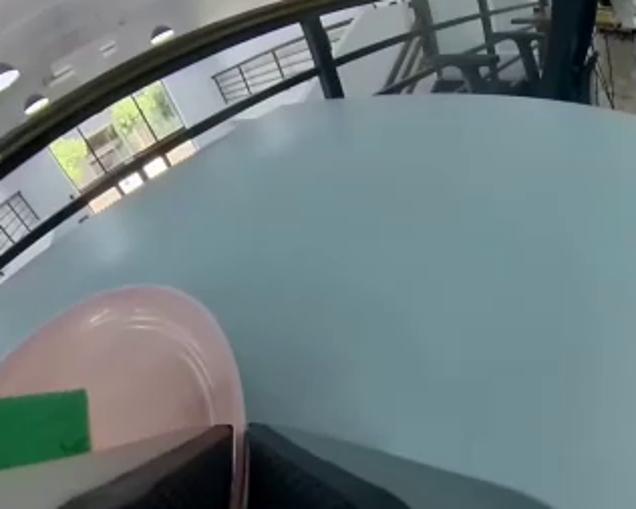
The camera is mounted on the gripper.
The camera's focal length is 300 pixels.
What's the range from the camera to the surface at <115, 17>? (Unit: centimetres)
414.4 cm
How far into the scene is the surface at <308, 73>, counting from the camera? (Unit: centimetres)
93.5 cm
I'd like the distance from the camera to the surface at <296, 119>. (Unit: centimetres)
59.1 cm
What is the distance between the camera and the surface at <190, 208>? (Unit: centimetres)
38.9 cm
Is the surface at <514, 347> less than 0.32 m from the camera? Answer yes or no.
yes
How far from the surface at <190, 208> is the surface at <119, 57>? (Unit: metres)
6.897 m
